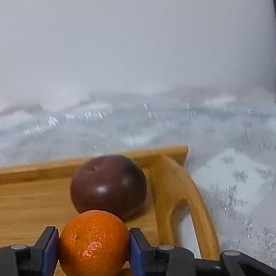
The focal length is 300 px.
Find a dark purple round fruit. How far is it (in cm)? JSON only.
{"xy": [108, 186], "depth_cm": 23.7}
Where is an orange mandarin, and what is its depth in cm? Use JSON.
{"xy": [94, 246], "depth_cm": 12.5}
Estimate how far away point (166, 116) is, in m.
0.438
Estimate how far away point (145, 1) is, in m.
0.509
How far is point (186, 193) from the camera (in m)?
0.230
